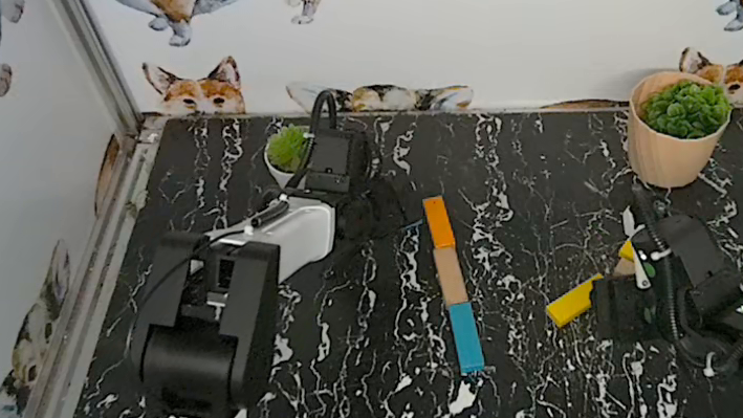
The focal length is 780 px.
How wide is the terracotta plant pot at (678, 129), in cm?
13.4
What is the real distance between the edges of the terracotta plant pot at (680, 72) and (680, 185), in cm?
16.2
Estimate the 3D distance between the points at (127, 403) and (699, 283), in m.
0.682
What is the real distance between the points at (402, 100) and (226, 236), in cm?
67.0
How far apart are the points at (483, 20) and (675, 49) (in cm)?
29.9
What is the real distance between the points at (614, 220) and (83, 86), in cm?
80.6
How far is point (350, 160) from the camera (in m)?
0.879
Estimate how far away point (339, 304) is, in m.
1.025
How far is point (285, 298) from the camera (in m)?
1.032
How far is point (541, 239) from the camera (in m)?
1.087
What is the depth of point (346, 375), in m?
0.960
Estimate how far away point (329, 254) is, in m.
0.804
